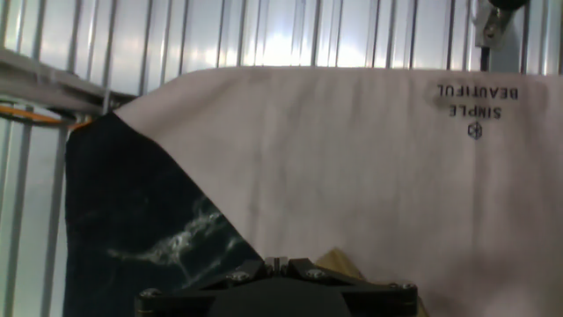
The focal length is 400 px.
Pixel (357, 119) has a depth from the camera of 0.412 m.
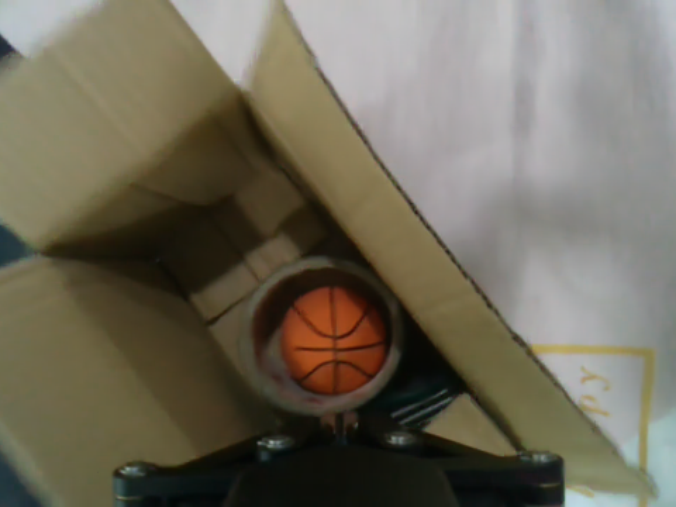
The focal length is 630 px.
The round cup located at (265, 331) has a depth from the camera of 0.346 m.
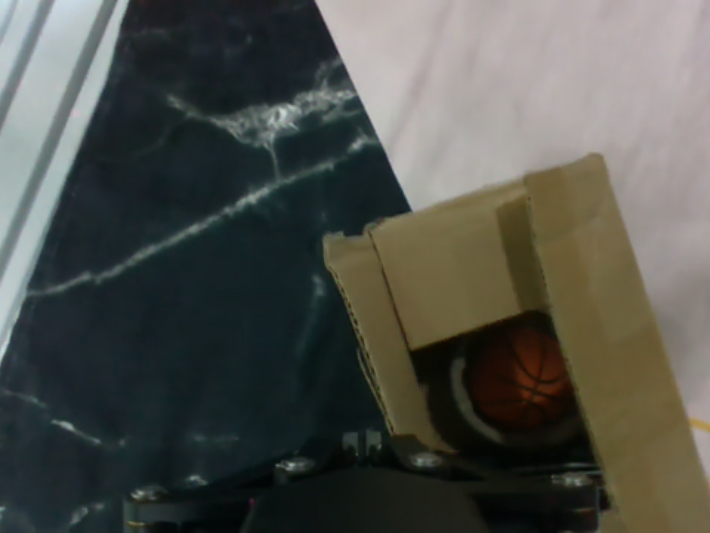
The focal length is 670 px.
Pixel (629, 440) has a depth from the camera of 0.269 m.
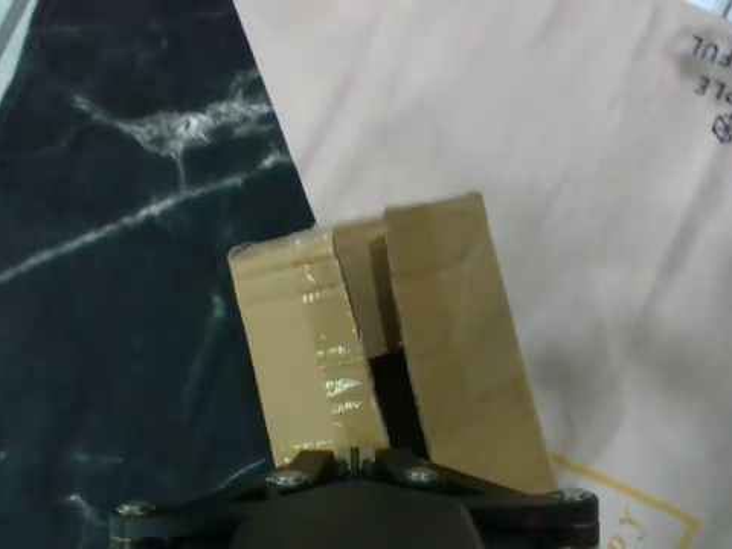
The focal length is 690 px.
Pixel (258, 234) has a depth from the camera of 0.428 m.
